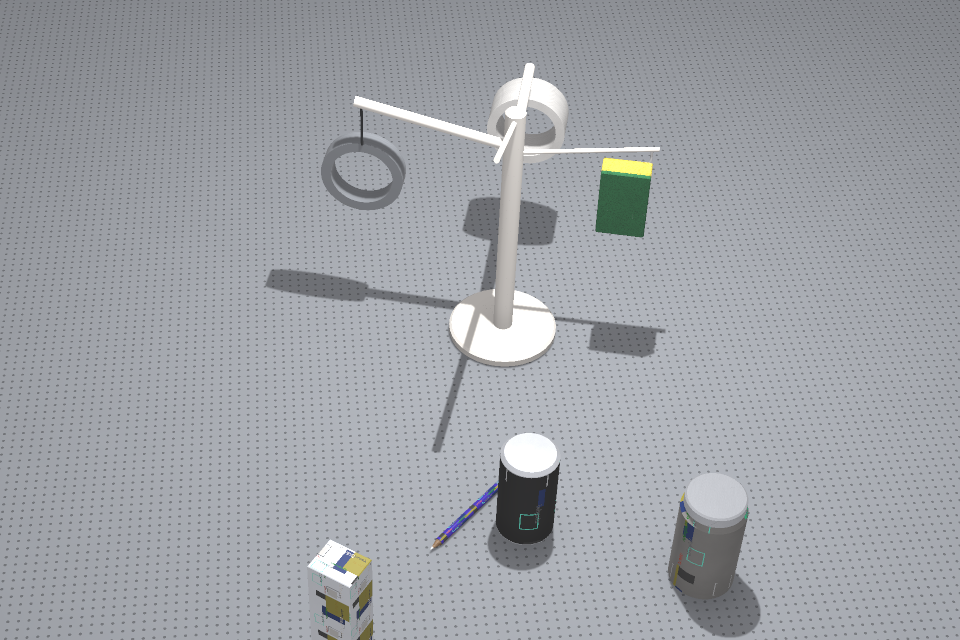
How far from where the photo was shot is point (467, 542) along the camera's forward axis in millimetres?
1805

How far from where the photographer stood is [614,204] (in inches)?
73.26

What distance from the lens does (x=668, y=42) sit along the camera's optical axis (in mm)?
2576

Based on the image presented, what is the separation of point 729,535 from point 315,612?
17.37 inches

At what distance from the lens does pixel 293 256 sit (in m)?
2.156

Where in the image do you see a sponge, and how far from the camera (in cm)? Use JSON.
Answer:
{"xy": [623, 197], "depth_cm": 185.2}

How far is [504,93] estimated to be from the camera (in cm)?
200.1

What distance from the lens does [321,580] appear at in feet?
5.041

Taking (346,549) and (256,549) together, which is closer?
(346,549)

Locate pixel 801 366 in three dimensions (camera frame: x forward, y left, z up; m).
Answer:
(2.035, -0.409, -0.059)

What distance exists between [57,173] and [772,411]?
3.462 feet

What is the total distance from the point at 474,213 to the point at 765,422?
53.0 cm

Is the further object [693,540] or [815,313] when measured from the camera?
[815,313]

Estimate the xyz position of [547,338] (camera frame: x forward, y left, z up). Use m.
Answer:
(2.036, -0.086, -0.024)

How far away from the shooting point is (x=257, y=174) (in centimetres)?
228.5

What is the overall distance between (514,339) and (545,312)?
67mm

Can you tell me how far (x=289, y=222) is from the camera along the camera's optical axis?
220.9cm

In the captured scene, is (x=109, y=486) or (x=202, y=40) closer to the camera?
(x=109, y=486)
